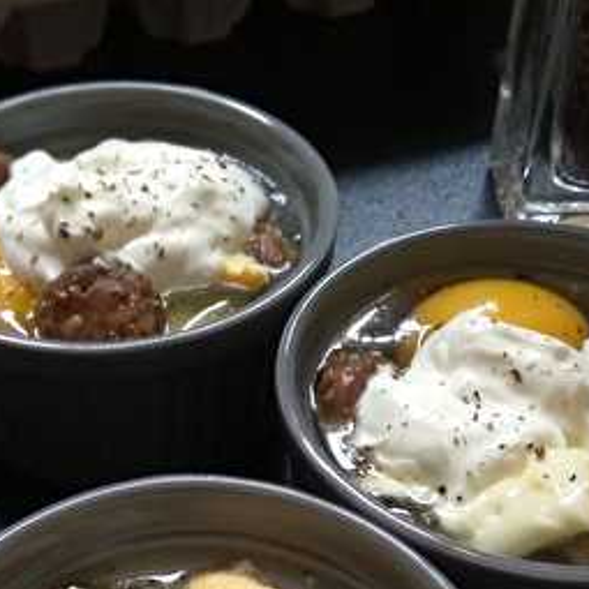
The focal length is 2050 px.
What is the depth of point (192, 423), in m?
0.387
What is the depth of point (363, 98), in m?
0.495
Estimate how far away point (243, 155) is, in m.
0.423
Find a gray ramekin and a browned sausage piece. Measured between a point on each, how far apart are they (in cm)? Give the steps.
Gray ramekin: at (114, 379), depth ≈ 36.8 cm
Browned sausage piece: at (100, 303), depth ≈ 37.2 cm
Offset in the image plane ≈ 1.4 cm
Depth offset = 37.2 - 36.8 = 0.4 cm
Straight-line distance = √(offset in the image plane² + depth offset²) = √(1.4² + 0.4²) = 1.5 cm
